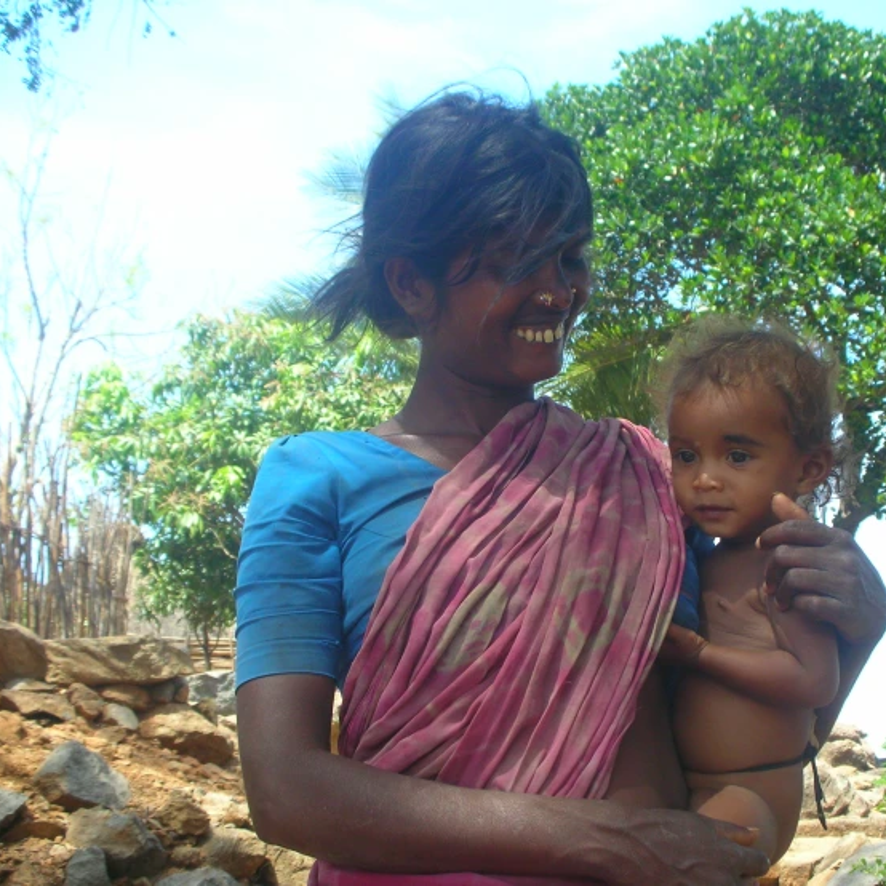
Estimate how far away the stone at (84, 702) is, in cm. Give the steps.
Opposite edges: (67, 689), (102, 715)
True size: about 22.6 cm
Size in the image = sqrt((102 - 67)^2 + (715 - 689)^2) = 44 px
Focal length: about 1160 px
Depth = focal length * true size / size in the image = 1160 * 22.6 / 44 = 595.8 cm
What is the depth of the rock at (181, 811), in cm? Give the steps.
Opposite edges: (164, 801), (207, 834)
True size: about 23.0 cm
Size in the image = sqrt((207 - 164)^2 + (834 - 801)^2) = 54 px
Depth = focal length * true size / size in the image = 1160 * 23.0 / 54 = 494.1 cm
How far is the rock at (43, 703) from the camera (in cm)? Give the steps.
Opposite edges: (7, 701), (74, 709)
True size: about 32.5 cm
Size in the image = sqrt((74 - 7)^2 + (709 - 701)^2) = 67 px
Depth = focal length * true size / size in the image = 1160 * 32.5 / 67 = 562.7 cm
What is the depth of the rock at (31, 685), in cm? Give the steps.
Opposite edges: (6, 684), (58, 687)
True size: about 25.8 cm
Size in the image = sqrt((58 - 6)^2 + (687 - 684)^2) = 52 px
Depth = focal length * true size / size in the image = 1160 * 25.8 / 52 = 575.5 cm
